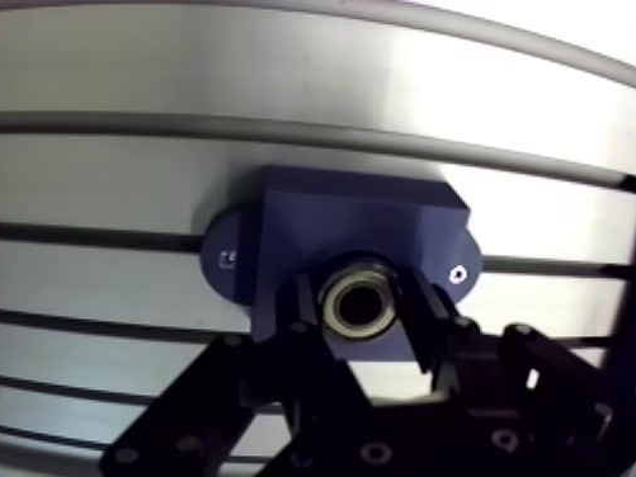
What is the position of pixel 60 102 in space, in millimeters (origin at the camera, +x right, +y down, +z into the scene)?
(-94, -51, 157)

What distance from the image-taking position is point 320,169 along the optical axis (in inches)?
7.15

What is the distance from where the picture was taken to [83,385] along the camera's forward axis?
0.748 feet

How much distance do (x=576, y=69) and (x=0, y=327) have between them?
0.29 metres

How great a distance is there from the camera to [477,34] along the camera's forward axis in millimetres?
169

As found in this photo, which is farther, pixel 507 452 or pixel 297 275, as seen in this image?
pixel 297 275

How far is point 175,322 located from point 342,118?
0.383 feet

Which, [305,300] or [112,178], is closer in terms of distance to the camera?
[305,300]

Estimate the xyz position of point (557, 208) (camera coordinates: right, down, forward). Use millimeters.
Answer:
(111, -14, 205)

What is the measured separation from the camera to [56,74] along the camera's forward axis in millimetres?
152

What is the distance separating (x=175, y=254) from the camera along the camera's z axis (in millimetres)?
196

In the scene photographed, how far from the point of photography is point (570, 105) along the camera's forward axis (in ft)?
0.59

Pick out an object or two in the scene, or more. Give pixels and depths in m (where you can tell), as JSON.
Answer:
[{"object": "slotted aluminium table", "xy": [56, 76], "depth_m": 0.152}, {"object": "dark blue housing", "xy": [364, 228], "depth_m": 0.172}, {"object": "metal ring bearing", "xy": [358, 306]}]

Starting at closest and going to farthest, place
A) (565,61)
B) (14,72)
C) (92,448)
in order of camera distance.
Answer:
(14,72)
(565,61)
(92,448)

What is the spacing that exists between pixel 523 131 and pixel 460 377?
0.12 m

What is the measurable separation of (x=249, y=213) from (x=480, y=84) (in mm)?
101

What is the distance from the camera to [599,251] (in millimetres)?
220

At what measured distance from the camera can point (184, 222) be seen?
188mm
